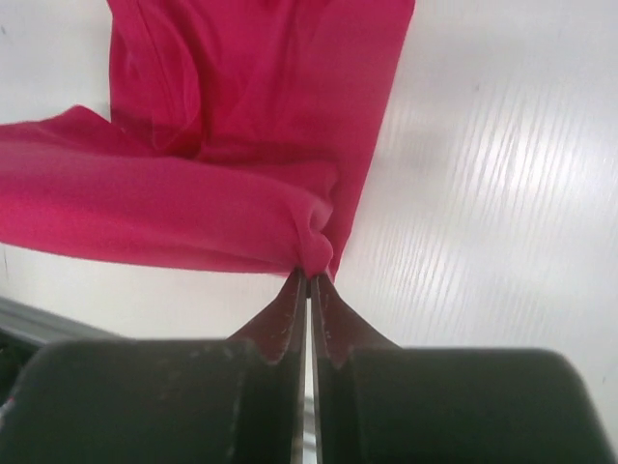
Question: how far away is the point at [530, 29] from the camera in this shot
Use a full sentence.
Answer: From where the picture was taken, the point at [530, 29] is about 21.6 cm away.

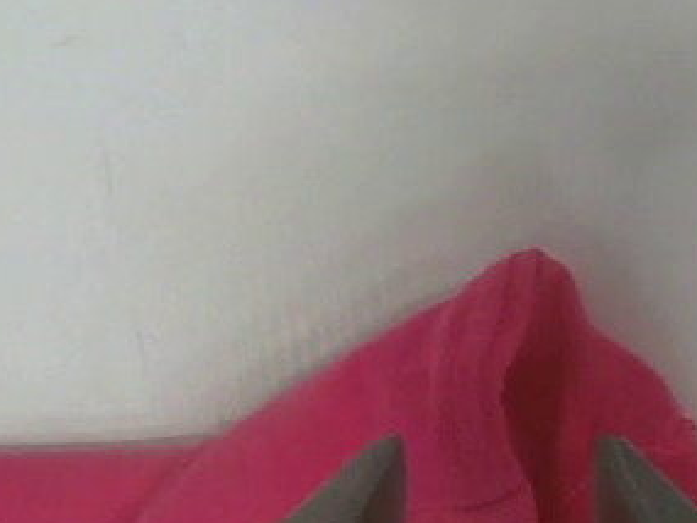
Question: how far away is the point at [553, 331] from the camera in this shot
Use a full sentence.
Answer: From where the picture was taken, the point at [553, 331] is about 18.3 cm away.

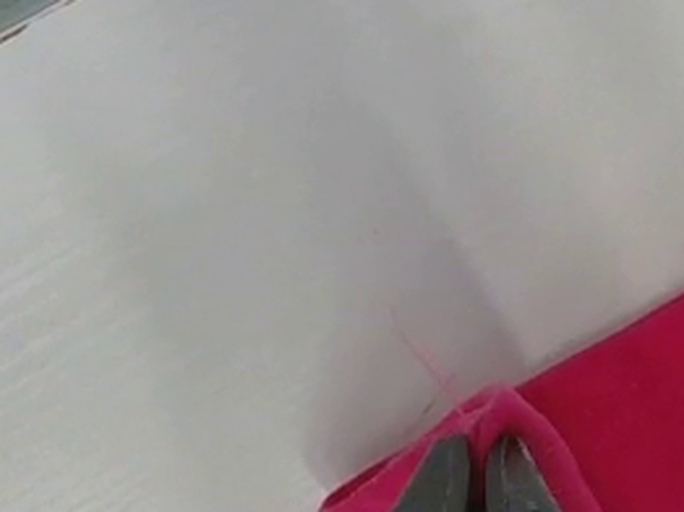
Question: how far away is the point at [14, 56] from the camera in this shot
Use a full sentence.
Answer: From where the picture was taken, the point at [14, 56] is about 22.7 cm away.

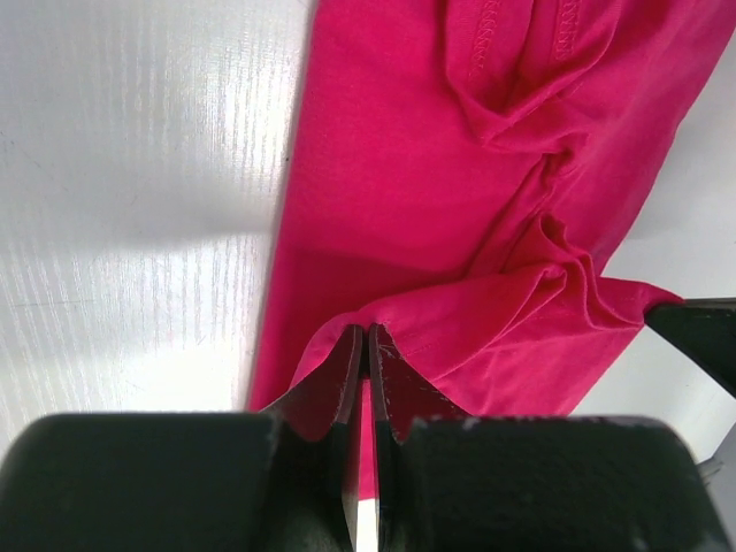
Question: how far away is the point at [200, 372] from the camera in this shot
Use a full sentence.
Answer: From where the picture was taken, the point at [200, 372] is about 18.4 cm away.

